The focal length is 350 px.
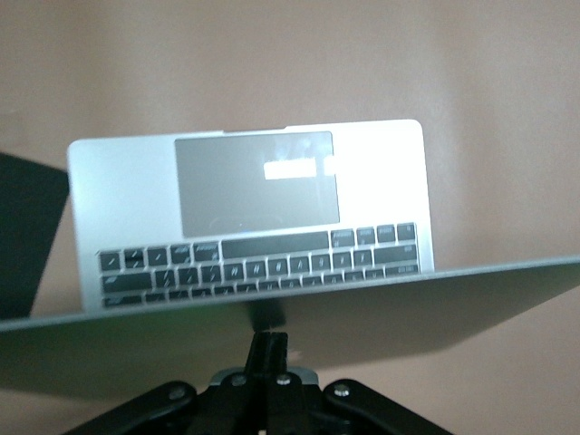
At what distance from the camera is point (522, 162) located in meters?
0.338

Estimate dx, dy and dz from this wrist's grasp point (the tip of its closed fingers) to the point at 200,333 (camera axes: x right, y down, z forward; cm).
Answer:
(-3.8, -0.4, 1.8)

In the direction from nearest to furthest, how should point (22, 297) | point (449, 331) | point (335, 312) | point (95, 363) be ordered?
1. point (335, 312)
2. point (95, 363)
3. point (22, 297)
4. point (449, 331)

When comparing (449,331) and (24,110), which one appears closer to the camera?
(24,110)

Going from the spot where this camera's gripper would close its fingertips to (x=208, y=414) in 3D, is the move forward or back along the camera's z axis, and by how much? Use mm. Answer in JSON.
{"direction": "back", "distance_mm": 70}

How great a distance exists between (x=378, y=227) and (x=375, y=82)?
0.133 metres

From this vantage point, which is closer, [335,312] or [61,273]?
[335,312]

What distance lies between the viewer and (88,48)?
0.293 m

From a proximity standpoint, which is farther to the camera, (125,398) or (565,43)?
(565,43)

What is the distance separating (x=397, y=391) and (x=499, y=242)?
6.74 inches

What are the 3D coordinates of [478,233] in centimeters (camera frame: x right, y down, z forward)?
(17.7, 1.1, 33.2)

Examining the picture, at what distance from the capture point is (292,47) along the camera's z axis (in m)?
0.313

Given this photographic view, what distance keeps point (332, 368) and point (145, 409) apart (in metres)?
0.237

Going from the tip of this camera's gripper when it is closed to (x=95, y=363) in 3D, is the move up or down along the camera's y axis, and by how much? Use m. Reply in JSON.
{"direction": "down", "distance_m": 0.026}

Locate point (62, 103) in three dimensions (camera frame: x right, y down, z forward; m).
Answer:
(-0.192, -0.098, 0.289)

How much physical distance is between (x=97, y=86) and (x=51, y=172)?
8.1cm

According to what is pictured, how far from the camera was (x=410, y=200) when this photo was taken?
1.048 feet

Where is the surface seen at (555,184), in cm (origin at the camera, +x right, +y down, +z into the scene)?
(25.8, -3.6, 34.2)

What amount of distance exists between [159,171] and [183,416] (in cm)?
22.6

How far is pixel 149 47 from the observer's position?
299mm

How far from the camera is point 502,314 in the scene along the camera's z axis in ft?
1.000

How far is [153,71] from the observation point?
29.9cm

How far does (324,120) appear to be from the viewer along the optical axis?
0.316 metres

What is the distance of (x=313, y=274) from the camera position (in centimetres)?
30.7

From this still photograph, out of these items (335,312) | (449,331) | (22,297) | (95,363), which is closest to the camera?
(335,312)

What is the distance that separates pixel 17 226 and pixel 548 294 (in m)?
0.398

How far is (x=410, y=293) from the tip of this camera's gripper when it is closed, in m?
0.074
